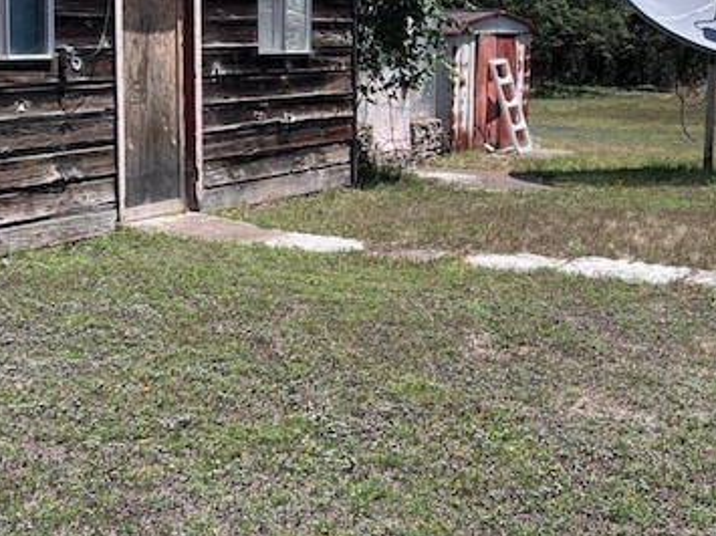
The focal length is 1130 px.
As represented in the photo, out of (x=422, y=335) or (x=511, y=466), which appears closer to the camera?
(x=511, y=466)

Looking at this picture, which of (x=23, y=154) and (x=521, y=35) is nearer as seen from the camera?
(x=23, y=154)

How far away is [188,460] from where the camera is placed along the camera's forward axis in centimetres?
424

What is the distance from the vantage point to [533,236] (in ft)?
29.7

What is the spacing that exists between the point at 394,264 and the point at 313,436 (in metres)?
3.50

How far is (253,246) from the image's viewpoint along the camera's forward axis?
8450 millimetres

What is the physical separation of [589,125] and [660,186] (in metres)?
10.1

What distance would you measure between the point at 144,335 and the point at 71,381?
80 centimetres

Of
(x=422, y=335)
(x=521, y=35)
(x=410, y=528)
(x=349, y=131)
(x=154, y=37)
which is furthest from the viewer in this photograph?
(x=521, y=35)

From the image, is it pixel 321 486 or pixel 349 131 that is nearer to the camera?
pixel 321 486

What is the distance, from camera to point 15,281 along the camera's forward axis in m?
7.13

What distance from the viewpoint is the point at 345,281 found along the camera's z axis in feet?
24.0

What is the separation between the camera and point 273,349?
18.6 ft

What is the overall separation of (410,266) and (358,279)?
586 millimetres

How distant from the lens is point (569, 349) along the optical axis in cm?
582

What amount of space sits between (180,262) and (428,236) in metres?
2.20

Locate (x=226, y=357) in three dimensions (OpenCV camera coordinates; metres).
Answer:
(-0.64, 0.43, 5.53)

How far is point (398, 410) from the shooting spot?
4822 millimetres

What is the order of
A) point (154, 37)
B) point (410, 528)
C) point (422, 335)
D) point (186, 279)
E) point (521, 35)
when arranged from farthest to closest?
point (521, 35), point (154, 37), point (186, 279), point (422, 335), point (410, 528)

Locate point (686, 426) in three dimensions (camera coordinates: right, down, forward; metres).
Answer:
(1.33, 0.64, 4.72)

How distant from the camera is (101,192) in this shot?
883cm

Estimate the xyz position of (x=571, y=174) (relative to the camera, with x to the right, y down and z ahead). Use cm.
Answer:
(255, -112, 1361)

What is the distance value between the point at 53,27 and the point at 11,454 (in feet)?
15.4
